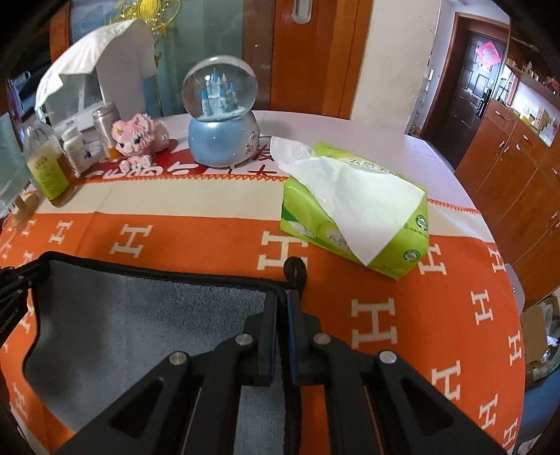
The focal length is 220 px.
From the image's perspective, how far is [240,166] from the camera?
286mm

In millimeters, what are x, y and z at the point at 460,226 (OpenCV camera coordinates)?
(280, -23, 247)

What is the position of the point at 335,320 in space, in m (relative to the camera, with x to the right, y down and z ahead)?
(0.047, 0.068, 0.169)

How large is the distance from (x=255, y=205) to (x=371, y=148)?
0.868 feet

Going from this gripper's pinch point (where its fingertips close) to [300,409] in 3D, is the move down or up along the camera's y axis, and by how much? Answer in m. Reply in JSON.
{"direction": "down", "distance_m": 0.083}

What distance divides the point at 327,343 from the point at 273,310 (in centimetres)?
3.6

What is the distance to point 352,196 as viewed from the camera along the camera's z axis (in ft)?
0.517

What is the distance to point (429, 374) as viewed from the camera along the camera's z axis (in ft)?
0.442

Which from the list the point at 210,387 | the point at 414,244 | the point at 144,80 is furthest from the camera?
the point at 144,80

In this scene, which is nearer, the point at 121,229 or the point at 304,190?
the point at 304,190

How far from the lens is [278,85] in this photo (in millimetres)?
397

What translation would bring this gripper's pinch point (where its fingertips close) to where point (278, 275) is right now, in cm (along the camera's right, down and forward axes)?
(-0.3, -0.5, 6.2)

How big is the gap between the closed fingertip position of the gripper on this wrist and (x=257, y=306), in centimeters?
3.5

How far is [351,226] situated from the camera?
143 millimetres

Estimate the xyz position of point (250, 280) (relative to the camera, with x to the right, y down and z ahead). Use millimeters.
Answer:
(-23, 31, 165)

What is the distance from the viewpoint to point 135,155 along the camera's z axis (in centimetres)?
26.7

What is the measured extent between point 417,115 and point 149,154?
306.3 centimetres

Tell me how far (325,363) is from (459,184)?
0.470m

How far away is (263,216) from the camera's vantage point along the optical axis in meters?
0.232

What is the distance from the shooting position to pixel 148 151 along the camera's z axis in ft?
0.915

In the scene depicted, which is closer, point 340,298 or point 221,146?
point 340,298

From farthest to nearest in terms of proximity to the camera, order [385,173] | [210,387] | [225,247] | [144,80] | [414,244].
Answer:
[144,80]
[225,247]
[385,173]
[414,244]
[210,387]

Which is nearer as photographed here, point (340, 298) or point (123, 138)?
point (340, 298)

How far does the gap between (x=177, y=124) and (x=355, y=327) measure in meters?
0.495

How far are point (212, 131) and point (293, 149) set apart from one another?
0.428 ft

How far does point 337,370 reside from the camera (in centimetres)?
6.1

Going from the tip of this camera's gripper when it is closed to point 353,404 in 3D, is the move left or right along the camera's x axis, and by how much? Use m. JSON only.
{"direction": "right", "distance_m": 0.020}
